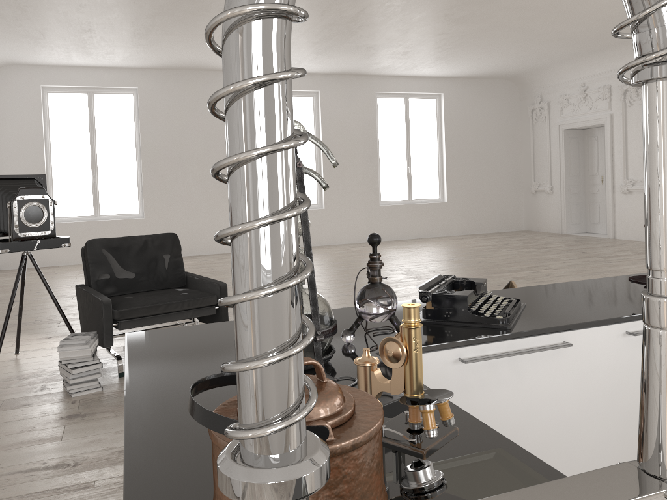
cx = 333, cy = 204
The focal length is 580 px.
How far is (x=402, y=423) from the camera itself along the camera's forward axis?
2.54 ft

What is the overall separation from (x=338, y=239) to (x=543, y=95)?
238 inches

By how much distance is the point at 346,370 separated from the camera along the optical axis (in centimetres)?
140

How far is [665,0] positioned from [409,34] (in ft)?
32.6

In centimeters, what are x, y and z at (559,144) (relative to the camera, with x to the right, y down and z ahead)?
(522, -137, 1332)

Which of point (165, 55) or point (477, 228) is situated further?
point (477, 228)

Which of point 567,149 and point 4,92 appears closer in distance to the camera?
point 4,92

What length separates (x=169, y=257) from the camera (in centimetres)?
512

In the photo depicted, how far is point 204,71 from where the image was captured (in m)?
11.9

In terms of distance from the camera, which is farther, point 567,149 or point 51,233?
point 567,149

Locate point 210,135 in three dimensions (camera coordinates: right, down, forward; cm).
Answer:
(-256, -143, 1199)

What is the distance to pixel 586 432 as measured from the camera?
5.83ft

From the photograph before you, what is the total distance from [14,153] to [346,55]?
256 inches

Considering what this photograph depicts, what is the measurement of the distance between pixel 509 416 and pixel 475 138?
13022 mm

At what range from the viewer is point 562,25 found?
31.0 ft

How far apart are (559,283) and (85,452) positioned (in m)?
2.50

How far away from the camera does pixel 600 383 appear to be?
1.79m

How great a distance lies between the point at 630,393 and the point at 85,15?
26.8ft

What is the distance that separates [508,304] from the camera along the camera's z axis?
6.66 ft

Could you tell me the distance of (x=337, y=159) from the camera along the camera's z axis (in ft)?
42.5

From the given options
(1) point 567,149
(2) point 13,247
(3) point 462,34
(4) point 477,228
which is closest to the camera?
(2) point 13,247

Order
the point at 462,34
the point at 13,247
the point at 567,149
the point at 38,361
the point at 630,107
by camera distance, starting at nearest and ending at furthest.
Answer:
the point at 13,247 < the point at 38,361 < the point at 462,34 < the point at 630,107 < the point at 567,149

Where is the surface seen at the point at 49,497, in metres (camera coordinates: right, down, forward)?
(-1.26, 1.30, 2.56)
